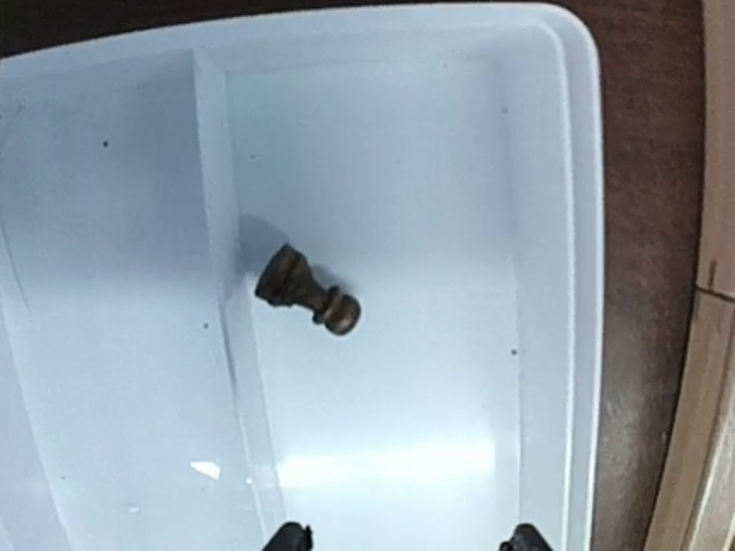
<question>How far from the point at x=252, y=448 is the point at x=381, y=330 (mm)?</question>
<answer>49 millimetres</answer>
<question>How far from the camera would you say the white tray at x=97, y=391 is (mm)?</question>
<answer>160 millimetres</answer>
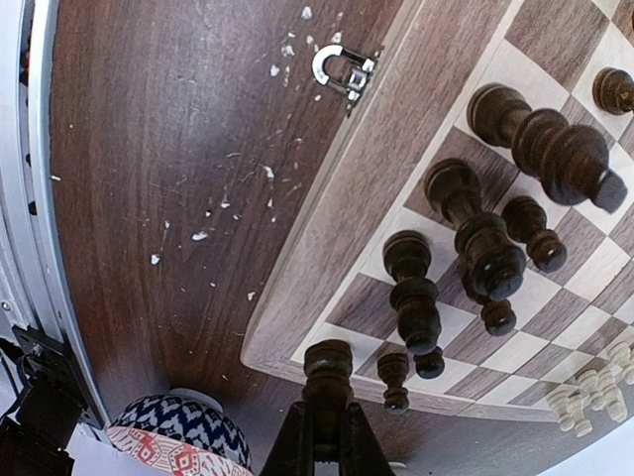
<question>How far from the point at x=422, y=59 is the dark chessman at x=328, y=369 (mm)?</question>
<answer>95 millimetres</answer>
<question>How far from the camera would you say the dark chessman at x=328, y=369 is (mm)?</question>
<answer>101 millimetres</answer>
